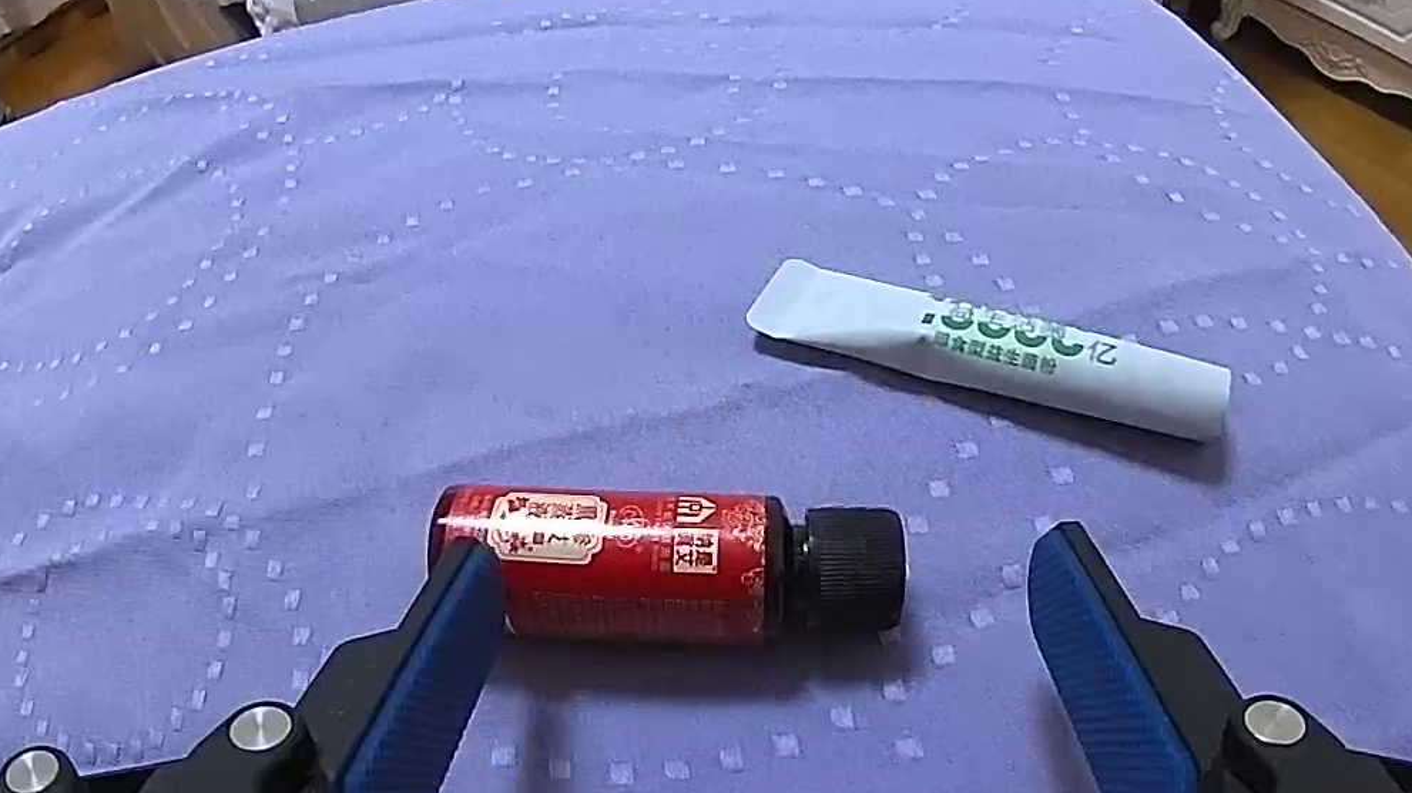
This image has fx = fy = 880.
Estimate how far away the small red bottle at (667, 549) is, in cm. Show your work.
True span ≈ 2.2 cm
Opposite edges: (664, 643), (670, 493)
Span in pixels = √((670 - 664)² + (643 - 493)²) = 150 px
Distance from the camera = focal length · true span / span in pixels = 880 · 2.2 / 150 = 12.9 cm
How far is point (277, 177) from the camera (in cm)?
22.3
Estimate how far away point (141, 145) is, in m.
0.24
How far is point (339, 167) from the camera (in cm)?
22.4
